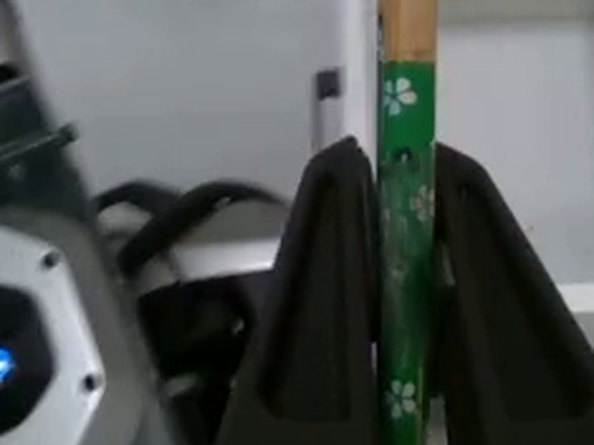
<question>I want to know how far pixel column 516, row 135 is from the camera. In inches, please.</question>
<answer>26.7 inches</answer>
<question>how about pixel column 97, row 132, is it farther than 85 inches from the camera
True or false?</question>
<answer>false</answer>
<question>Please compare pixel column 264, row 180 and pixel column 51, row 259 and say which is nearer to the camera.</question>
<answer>pixel column 51, row 259</answer>
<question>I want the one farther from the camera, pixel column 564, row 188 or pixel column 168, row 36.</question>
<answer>pixel column 168, row 36</answer>
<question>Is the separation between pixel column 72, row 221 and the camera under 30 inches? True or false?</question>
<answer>true</answer>
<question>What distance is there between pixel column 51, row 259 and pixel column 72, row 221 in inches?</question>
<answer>0.9 inches</answer>
